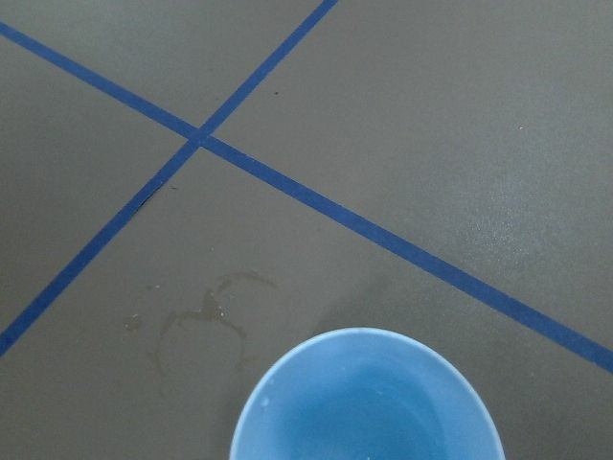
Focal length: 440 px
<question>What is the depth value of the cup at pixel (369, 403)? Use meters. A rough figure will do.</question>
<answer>0.20 m</answer>
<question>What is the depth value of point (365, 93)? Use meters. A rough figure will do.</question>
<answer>0.29 m</answer>
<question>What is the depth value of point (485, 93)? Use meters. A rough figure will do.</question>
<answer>0.28 m</answer>
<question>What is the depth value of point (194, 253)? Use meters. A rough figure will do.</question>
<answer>0.25 m</answer>
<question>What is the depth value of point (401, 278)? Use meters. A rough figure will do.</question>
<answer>0.23 m</answer>
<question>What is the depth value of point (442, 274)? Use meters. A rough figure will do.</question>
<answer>0.23 m</answer>
